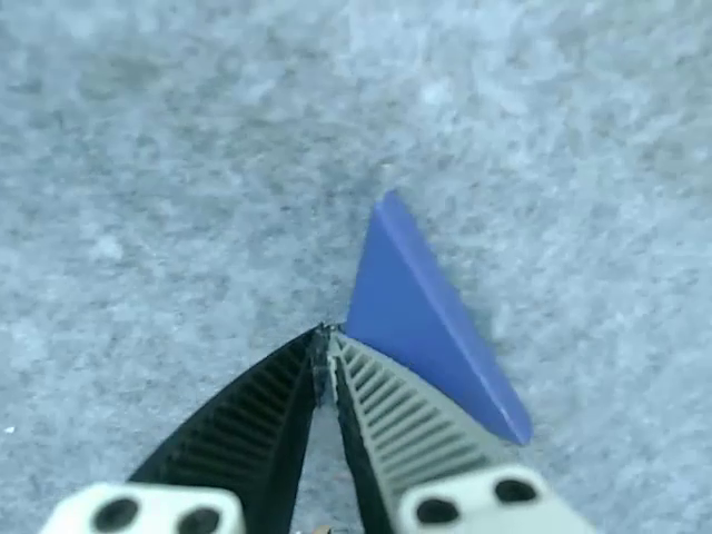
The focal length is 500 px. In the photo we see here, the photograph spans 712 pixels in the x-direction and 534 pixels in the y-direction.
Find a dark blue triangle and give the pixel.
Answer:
(422, 323)

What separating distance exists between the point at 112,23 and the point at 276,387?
0.247 feet

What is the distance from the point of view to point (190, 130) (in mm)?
100

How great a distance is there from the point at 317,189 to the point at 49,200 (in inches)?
2.24

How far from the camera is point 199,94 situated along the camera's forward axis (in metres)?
0.096

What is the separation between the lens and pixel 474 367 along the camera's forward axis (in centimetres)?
11.3

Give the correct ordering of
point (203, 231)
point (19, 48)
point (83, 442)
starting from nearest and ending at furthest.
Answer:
point (19, 48), point (203, 231), point (83, 442)

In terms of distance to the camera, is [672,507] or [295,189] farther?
[672,507]

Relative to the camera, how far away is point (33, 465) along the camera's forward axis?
0.154 m

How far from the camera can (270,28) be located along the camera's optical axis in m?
0.090

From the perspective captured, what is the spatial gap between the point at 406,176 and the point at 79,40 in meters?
0.066

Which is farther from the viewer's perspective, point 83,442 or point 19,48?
point 83,442

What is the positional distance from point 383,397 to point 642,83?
7.9 cm

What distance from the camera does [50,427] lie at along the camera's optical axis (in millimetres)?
145

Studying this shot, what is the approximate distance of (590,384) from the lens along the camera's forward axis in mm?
137

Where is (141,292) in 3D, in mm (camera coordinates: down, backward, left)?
(6, -120, 51)

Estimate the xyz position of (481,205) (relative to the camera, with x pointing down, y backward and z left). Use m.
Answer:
(-0.013, -0.109, -0.027)

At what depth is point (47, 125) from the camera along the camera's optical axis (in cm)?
9.9
